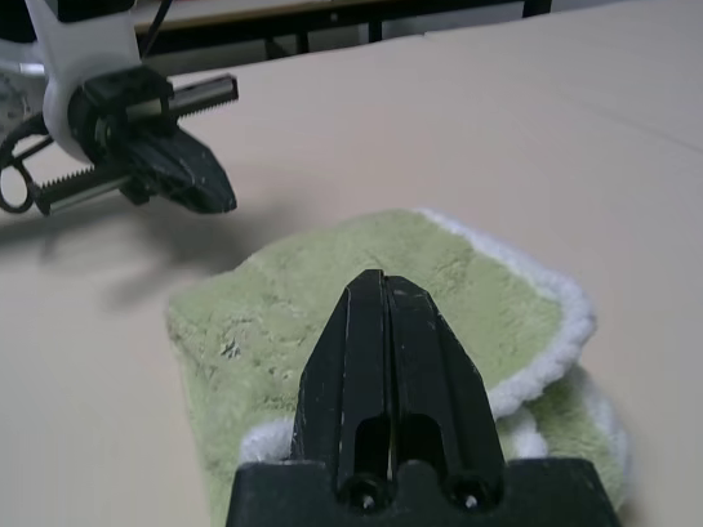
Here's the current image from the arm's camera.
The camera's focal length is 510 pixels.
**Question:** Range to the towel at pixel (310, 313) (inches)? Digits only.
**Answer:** 6.8

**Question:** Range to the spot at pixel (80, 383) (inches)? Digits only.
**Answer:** 8.6

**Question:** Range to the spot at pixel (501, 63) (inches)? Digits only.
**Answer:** 23.7

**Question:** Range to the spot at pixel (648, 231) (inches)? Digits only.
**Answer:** 12.1

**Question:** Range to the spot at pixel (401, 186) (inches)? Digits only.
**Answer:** 14.0

